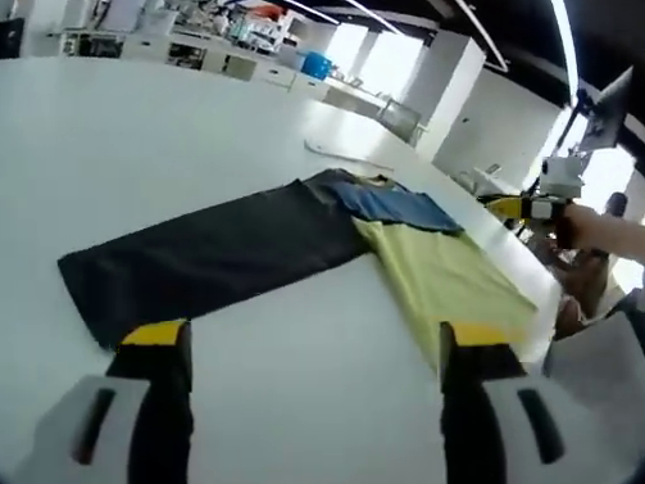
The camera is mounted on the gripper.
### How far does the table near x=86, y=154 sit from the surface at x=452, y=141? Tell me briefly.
My estimate is 5.80 meters.

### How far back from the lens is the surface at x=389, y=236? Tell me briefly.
Looks like 0.38 meters.

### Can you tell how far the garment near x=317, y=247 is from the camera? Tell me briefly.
0.30 meters.

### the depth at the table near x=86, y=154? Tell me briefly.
It's about 0.23 meters away.

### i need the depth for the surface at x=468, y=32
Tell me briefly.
About 3.09 meters.

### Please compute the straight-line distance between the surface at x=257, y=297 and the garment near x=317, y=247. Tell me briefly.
Around 0.10 meters, point to point.

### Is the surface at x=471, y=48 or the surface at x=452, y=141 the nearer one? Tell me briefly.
The surface at x=471, y=48, I think.

